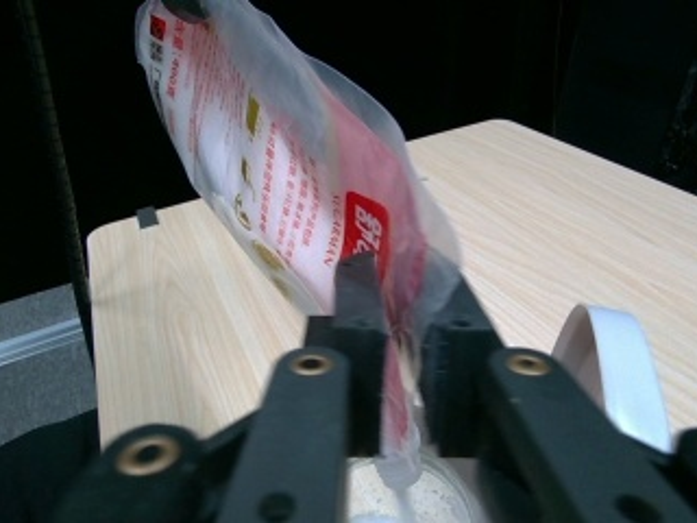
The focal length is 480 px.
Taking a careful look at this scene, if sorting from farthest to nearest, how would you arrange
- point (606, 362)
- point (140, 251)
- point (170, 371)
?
point (140, 251)
point (170, 371)
point (606, 362)

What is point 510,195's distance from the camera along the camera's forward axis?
0.525 meters

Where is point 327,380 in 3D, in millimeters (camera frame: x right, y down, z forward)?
(-3, 17, 68)

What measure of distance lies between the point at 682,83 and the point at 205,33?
1.574 metres

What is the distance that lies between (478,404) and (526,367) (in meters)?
0.013

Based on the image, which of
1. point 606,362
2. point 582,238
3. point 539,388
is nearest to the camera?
point 539,388

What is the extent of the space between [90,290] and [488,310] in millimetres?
362

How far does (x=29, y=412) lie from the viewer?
109.5cm

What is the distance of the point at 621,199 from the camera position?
0.501 meters

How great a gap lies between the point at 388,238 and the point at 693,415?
0.952 feet

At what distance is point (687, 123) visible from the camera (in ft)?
4.889

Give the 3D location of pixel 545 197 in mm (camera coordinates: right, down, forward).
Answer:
(217, -70, 516)

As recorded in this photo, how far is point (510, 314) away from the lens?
1.227 ft

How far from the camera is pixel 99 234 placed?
52.7cm

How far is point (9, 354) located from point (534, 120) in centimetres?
166.7

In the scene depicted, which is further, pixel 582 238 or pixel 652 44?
pixel 652 44

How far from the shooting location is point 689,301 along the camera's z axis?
0.368m

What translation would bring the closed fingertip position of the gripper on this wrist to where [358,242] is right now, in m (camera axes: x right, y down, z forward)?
(-0.007, -0.011, 0.010)

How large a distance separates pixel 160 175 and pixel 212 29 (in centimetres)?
119.9

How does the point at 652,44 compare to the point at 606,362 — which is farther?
the point at 652,44

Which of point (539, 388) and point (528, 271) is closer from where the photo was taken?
point (539, 388)

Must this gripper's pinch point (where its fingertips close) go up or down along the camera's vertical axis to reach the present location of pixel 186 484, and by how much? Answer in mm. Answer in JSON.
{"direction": "down", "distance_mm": 20}

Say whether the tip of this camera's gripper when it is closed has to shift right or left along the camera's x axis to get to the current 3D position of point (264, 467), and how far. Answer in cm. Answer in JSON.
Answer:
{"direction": "left", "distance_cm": 1.9}

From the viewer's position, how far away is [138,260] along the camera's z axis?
478mm

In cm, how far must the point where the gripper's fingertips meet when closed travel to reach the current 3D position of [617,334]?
5.6

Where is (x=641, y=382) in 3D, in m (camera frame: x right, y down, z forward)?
(0.063, 0.026, 0.101)

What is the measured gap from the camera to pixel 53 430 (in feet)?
1.314
